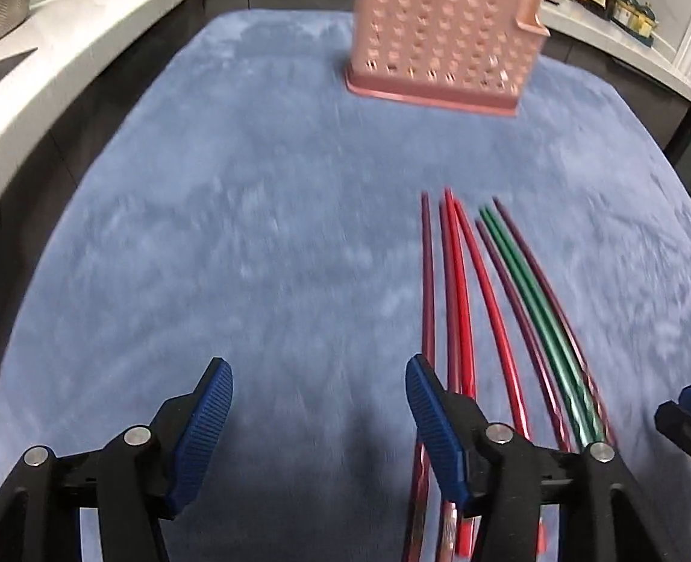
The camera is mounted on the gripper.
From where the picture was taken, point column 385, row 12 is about 25.0 cm away.
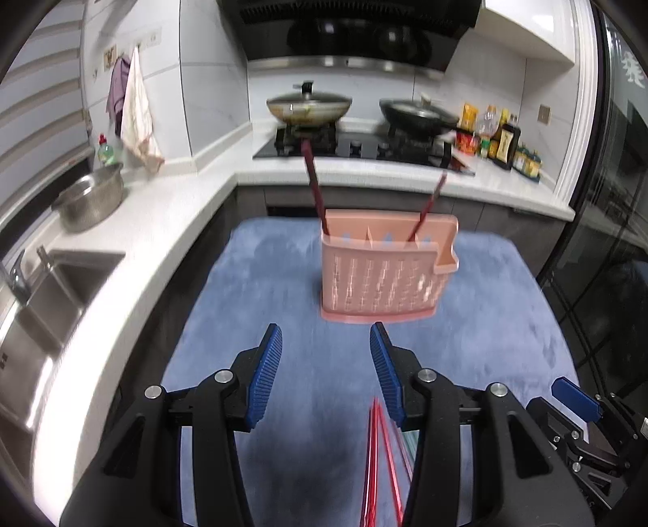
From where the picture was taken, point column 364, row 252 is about 27.5 cm away.
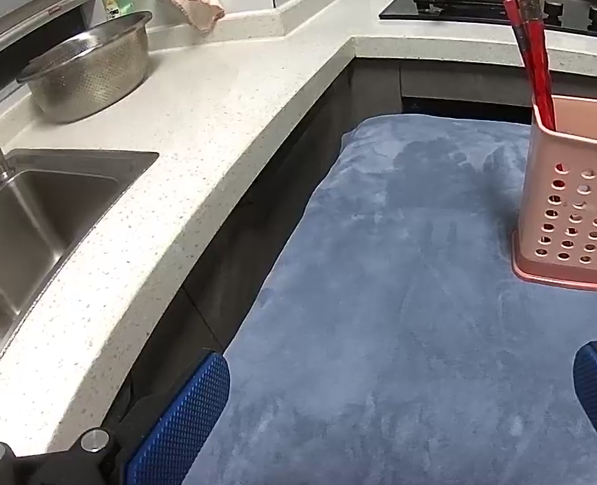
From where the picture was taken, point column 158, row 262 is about 34.3 cm away.
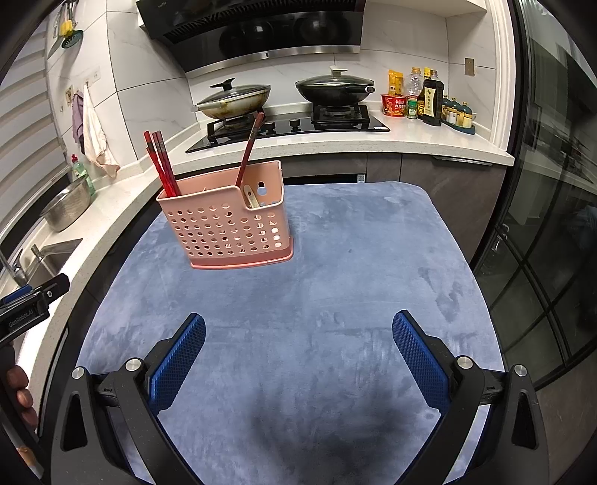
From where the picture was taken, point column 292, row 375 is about 24.0 cm away.
